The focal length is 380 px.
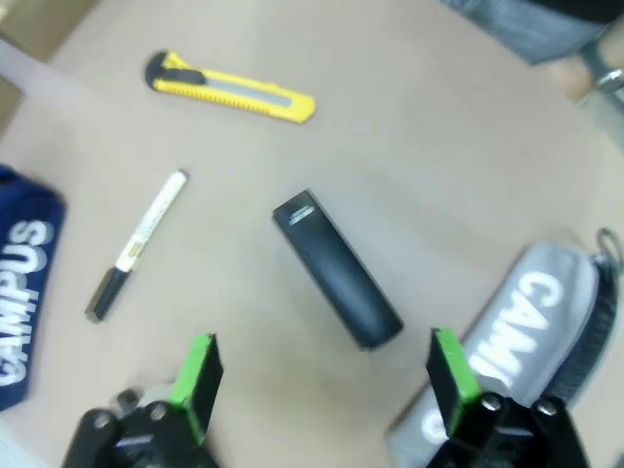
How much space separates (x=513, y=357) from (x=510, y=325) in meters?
0.03

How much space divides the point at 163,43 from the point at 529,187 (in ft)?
1.13

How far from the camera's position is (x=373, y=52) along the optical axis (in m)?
0.30

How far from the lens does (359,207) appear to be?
0.28 metres

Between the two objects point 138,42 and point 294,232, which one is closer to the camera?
point 294,232

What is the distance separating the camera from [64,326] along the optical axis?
264mm

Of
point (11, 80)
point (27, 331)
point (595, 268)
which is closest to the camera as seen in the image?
point (595, 268)

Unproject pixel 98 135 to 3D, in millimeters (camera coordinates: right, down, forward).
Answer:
(-180, -84, 280)

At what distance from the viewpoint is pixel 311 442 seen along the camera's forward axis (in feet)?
0.87

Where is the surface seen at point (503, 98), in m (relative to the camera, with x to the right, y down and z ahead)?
(0.174, -0.124, 0.301)

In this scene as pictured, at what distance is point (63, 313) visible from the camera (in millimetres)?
265

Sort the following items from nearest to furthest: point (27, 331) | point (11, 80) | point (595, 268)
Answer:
point (595, 268) < point (27, 331) < point (11, 80)

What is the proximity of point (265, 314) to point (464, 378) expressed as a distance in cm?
18.9

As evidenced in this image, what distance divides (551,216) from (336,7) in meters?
0.27

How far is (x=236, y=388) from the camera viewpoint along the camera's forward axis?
0.874 feet

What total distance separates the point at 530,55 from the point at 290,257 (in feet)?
1.12

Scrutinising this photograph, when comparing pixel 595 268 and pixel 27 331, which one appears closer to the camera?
pixel 595 268

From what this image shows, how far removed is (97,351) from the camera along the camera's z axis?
264 millimetres

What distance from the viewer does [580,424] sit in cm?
27.2

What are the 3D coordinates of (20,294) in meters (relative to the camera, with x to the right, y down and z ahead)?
(-0.237, 0.049, 0.243)

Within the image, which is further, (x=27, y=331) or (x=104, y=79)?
(x=104, y=79)

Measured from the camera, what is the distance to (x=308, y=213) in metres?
0.25

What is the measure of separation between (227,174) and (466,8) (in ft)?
0.98
